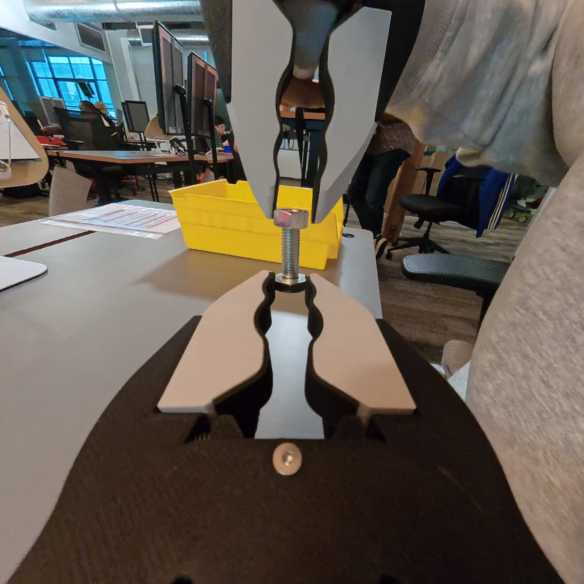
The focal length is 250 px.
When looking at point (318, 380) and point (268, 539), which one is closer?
point (268, 539)

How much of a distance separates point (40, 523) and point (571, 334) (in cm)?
32.3

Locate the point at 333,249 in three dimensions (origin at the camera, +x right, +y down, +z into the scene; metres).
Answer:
(0.068, -0.069, 0.399)

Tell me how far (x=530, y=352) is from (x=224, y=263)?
39.0cm

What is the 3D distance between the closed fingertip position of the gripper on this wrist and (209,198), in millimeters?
316

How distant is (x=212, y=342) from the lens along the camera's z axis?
0.273 feet

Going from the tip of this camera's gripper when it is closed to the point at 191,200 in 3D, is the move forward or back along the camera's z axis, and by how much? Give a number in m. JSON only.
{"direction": "forward", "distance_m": 0.259}

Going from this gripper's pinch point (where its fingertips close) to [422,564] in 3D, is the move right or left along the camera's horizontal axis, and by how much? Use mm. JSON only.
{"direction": "right", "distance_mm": 22}

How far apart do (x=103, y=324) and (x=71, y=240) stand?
1.061 ft

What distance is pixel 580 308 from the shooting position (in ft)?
0.48

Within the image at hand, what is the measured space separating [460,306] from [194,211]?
1928 millimetres

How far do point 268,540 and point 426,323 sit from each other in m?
1.74

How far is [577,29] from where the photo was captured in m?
0.19

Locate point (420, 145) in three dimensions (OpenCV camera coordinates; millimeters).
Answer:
(1195, -1360, 2279)

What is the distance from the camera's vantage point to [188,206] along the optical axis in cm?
41.2

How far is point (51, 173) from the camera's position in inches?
146.12

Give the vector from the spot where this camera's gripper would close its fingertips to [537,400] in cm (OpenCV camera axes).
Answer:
(15.4, 7.7, 0.8)

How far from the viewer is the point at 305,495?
1.77 inches

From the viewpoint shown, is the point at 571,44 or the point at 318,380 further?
the point at 571,44

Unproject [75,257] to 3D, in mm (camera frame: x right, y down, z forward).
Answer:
(-364, -58, 412)

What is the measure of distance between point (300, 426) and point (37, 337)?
279mm

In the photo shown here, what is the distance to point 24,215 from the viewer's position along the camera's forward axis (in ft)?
9.30

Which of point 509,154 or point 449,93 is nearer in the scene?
point 449,93

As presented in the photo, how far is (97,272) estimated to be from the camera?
1.219ft

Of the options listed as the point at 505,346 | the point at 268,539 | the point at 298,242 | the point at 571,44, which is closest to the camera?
the point at 268,539

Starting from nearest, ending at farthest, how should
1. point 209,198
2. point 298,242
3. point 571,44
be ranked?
point 298,242
point 571,44
point 209,198

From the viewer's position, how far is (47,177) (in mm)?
3736
